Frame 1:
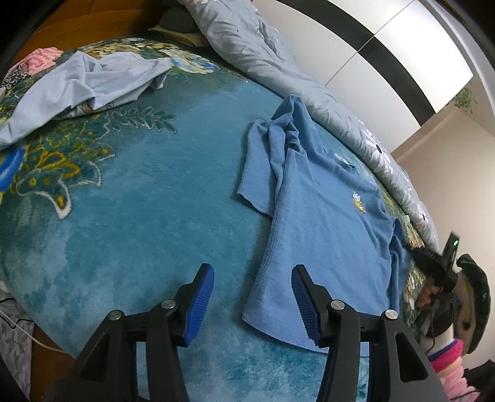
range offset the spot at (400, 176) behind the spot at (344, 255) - 0.421m.
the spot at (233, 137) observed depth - 0.270m.
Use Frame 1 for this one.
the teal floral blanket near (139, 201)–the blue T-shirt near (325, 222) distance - 0.245m.
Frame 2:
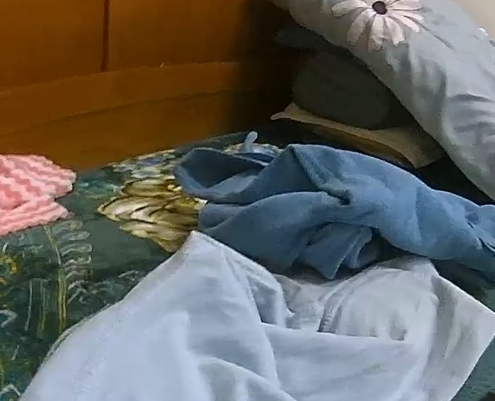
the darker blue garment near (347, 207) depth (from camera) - 0.250m.
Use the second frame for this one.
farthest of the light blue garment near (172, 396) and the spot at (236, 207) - The spot at (236, 207).
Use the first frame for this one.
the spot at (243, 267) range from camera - 0.171m.
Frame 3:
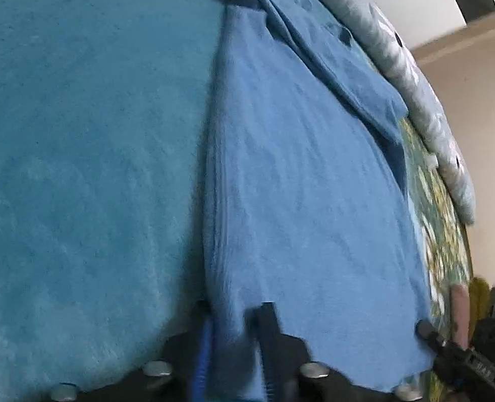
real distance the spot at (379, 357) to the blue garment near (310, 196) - 0.139m.
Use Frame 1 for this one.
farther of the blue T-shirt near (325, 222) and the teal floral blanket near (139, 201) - The blue T-shirt.
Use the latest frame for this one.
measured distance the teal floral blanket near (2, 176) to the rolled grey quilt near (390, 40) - 0.733m.
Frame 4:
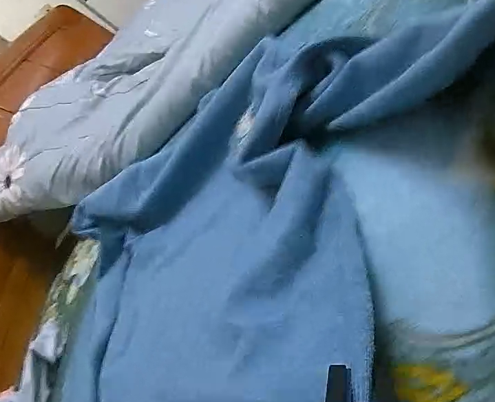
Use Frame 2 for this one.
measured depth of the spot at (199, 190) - 0.372m.
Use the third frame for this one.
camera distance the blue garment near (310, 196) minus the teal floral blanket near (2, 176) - 0.124m.
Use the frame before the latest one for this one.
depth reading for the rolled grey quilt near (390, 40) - 0.576m.
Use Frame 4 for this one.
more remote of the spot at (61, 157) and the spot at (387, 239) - The spot at (61, 157).
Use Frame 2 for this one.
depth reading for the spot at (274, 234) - 0.271m.
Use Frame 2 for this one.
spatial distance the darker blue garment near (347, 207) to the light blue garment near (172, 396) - 0.146m.
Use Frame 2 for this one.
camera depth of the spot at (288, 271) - 0.282m.
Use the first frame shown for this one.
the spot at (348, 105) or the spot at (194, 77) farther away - The spot at (348, 105).
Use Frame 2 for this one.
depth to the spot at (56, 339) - 0.233m.
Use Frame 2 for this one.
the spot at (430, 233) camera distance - 0.282m.
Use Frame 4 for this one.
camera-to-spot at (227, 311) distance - 0.231m.
